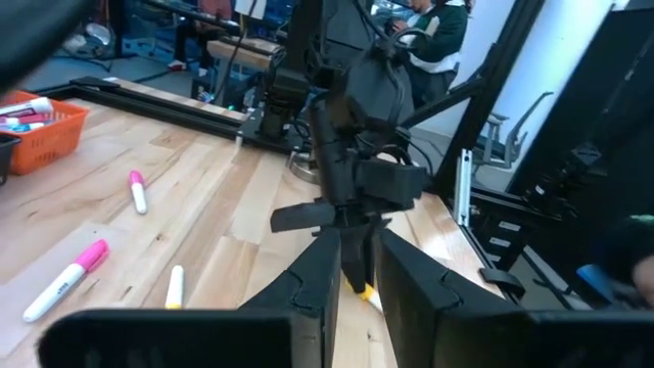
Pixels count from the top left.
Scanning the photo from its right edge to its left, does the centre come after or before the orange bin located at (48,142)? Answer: before
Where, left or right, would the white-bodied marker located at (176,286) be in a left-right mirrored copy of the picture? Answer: right
